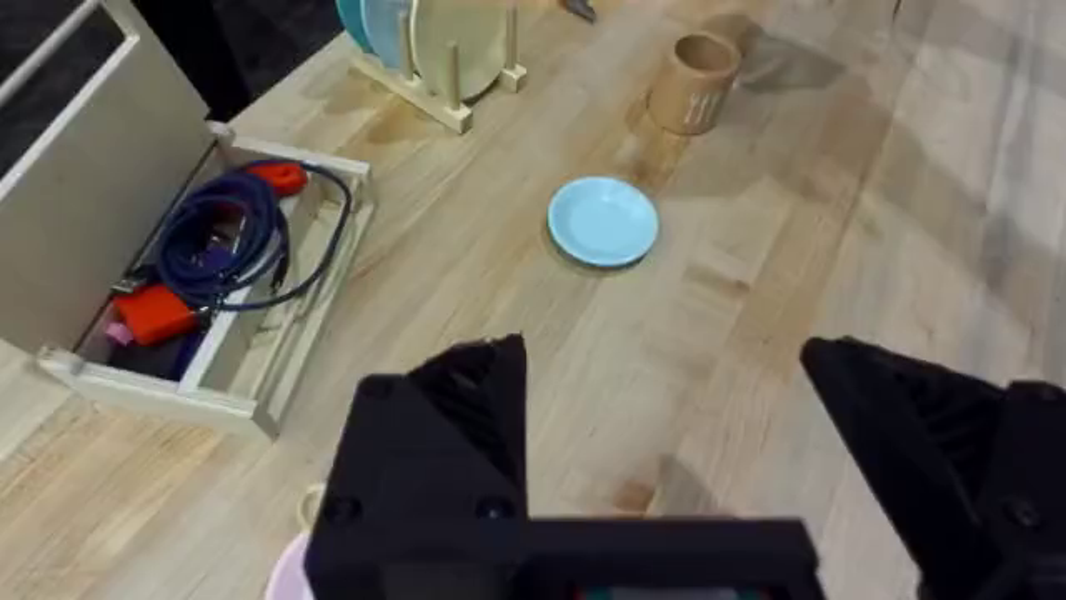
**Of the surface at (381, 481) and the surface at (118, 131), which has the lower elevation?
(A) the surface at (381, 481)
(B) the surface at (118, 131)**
(B) the surface at (118, 131)

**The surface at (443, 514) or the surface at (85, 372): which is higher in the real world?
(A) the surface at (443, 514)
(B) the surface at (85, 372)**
(A) the surface at (443, 514)

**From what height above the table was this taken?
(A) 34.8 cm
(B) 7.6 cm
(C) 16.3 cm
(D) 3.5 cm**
(A) 34.8 cm

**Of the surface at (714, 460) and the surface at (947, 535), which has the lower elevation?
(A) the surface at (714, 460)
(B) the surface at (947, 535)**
(A) the surface at (714, 460)

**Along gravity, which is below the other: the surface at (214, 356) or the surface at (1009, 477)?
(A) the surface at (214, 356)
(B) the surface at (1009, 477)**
(A) the surface at (214, 356)

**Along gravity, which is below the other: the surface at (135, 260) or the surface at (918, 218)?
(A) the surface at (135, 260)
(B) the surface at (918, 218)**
(B) the surface at (918, 218)

